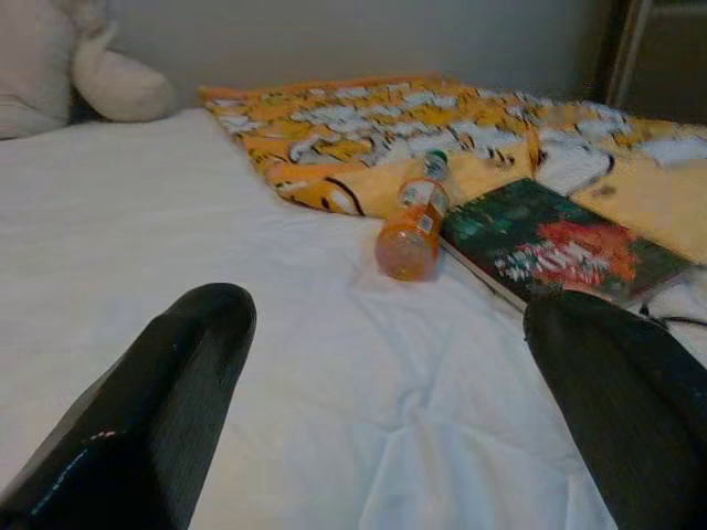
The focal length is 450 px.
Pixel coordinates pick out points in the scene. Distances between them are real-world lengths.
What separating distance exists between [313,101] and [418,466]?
3.213ft

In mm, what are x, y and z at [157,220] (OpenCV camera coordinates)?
(-236, -55, 525)

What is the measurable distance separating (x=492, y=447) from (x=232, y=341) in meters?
0.221

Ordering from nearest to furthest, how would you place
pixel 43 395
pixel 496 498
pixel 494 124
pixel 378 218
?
pixel 496 498, pixel 43 395, pixel 378 218, pixel 494 124

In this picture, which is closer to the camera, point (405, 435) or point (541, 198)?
point (405, 435)

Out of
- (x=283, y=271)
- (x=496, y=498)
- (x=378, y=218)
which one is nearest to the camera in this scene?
(x=496, y=498)

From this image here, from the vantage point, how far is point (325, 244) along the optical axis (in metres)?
0.458

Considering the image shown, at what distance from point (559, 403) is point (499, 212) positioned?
1.236ft

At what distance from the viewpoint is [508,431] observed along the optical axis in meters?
0.269

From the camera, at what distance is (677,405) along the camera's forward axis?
6.0 cm

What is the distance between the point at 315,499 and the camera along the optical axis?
23.4 cm

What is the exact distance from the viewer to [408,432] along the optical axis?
0.874 ft

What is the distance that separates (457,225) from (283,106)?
728 mm

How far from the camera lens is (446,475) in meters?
0.249

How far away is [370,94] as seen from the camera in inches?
45.33

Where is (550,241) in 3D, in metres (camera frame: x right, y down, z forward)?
(0.171, -0.023, 0.396)

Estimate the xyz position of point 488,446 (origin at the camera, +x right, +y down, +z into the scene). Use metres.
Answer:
(0.077, 0.105, 0.262)

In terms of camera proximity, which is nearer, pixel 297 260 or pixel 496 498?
pixel 496 498

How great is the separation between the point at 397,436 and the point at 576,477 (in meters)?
0.103

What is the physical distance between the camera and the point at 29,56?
0.877 meters

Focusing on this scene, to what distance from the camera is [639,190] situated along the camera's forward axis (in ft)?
1.430

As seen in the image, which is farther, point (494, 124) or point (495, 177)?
point (494, 124)

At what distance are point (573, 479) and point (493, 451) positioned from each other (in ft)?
0.149
